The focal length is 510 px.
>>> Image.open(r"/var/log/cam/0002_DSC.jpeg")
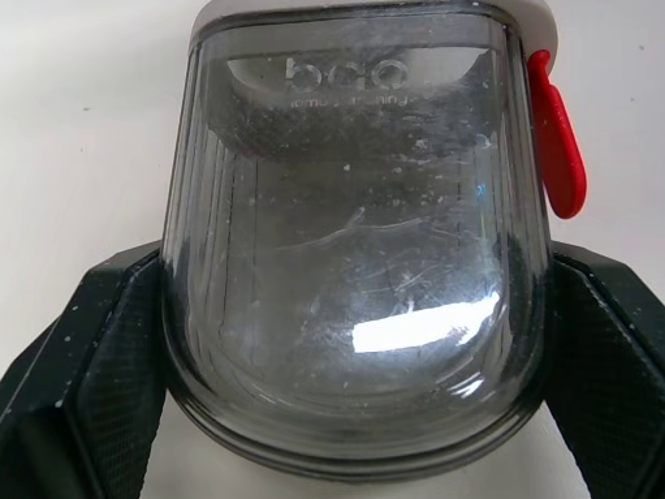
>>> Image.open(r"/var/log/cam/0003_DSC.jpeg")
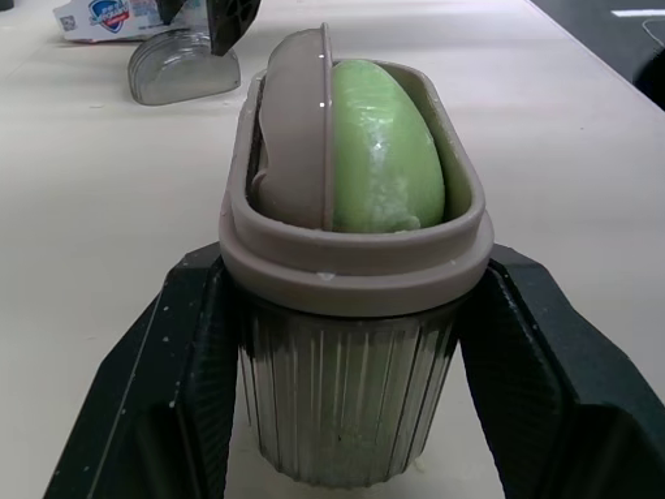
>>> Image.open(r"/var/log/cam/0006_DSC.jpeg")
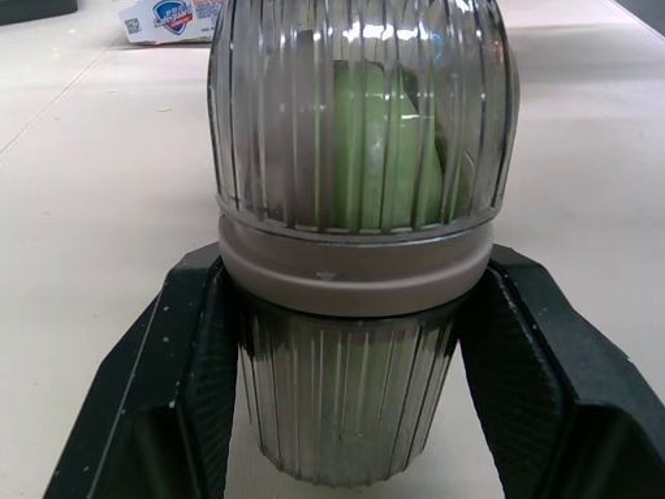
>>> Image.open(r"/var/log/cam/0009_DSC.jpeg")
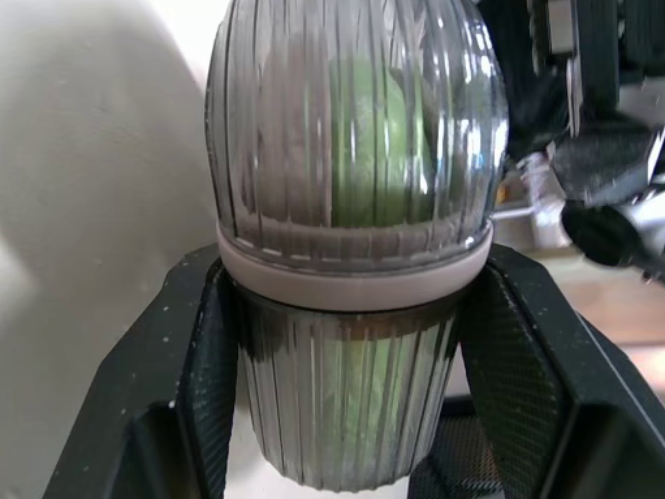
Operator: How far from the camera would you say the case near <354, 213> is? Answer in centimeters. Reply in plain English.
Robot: I'd say 6.8 cm.
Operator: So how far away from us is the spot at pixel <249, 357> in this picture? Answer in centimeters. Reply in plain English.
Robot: 9.4 cm.
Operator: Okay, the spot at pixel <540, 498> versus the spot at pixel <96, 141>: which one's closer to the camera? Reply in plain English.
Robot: The spot at pixel <540, 498>.
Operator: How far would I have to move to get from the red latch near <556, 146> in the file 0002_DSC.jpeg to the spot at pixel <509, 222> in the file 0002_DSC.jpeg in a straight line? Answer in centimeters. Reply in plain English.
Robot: Roughly 2.5 cm in a straight line.
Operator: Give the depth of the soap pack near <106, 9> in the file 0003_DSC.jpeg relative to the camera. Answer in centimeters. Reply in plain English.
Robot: 33.3 cm.
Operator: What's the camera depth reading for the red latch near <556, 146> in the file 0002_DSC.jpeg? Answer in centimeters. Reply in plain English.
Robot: 9.7 cm, roughly.
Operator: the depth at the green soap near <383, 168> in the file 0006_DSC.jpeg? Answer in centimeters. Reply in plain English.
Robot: Estimated at 6.5 cm.
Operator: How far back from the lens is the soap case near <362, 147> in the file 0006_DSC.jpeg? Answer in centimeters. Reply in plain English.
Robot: Somewhere near 6.4 cm.
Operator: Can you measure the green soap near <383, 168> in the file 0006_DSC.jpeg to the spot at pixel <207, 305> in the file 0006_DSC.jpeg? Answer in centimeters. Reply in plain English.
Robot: Looks like 3.1 cm.
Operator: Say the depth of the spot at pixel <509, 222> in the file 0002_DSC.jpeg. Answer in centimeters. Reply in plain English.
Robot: The depth is 8.2 cm.
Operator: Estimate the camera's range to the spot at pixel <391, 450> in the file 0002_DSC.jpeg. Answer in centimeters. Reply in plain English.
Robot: Looks like 7.3 cm.
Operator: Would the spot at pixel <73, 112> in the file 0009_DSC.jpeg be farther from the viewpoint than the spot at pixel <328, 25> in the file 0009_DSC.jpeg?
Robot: Yes
